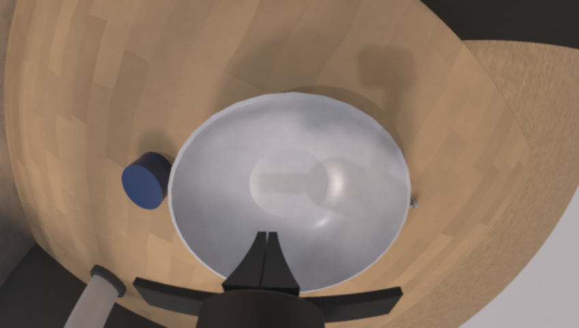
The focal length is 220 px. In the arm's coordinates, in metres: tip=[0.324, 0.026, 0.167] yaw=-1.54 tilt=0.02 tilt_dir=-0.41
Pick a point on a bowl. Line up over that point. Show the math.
Bowl: at (291, 187)
Going straight down, the gripper lands at: (273, 178)
Offset right in the image ≈ 0.017 m
Offset up in the image ≈ -0.011 m
Image right, in the arm's axes = (cos(yaw), sin(yaw)) = (cos(-1.54), sin(-1.54)) = (0.031, -1.000)
Image up, in the arm's axes = (-sin(yaw), cos(yaw)) = (1.000, 0.031)
Move = offset right × image right + offset up × image up = 0.017 × (0.031, -1.000) + (-0.011) × (1.000, 0.031) = (-0.010, -0.017) m
Goal = tip + move = (0.324, 0.026) + (-0.010, -0.017) = (0.314, 0.009) m
Distance to move = √((-0.010)² + (-0.017)²) = 0.01972 m
Already lined up (within 0.02 m)? 0.01972 < 0.02, so yes
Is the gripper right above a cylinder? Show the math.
Cylinder: at (147, 180)
Going straight down, the gripper lands at: (273, 178)
Offset right in the image ≈ -0.118 m
Offset up in the image ≈ 0.010 m
Image right, in the arm's axes = (cos(yaw), sin(yaw)) = (cos(-1.54), sin(-1.54)) = (0.031, -1.000)
Image up, in the arm's axes = (-sin(yaw), cos(yaw)) = (1.000, 0.031)
Move = offset right × image right + offset up × image up = -0.118 × (0.031, -1.000) + 0.010 × (1.000, 0.031) = (0.006, 0.118) m
Goal = tip + move = (0.324, 0.026) + (0.006, 0.118) = (0.330, 0.144) m
Distance to move = √(0.006² + 0.118²) = 0.118 m
Lined up (within 0.02 m)? 0.118 ≥ 0.02, so no
